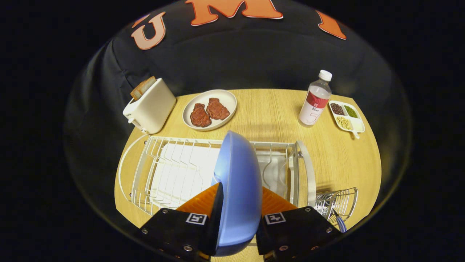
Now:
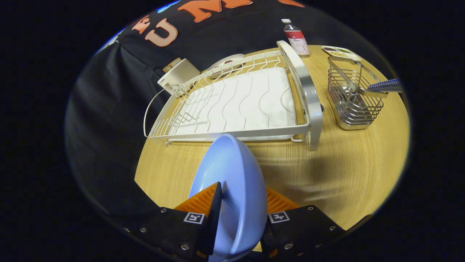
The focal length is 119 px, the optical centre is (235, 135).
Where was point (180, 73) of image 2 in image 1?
[150, 107]
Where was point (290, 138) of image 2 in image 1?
hidden
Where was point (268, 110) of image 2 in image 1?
hidden
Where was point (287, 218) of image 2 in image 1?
on the gripper
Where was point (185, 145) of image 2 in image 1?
hidden
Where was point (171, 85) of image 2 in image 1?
[139, 122]
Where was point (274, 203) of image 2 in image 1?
on the gripper
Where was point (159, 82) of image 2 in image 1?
[125, 114]
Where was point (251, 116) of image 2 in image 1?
hidden
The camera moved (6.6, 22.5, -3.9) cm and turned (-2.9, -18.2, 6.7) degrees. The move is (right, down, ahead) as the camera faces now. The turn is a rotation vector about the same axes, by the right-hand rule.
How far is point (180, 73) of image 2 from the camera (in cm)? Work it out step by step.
Same point in image 1: (150, 107)
Lens distortion: too large to triangulate
Estimated depth ≈ 44.0 cm
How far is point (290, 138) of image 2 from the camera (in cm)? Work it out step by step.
Same point in image 1: hidden, so can't triangulate
Estimated depth ≈ 18.4 cm
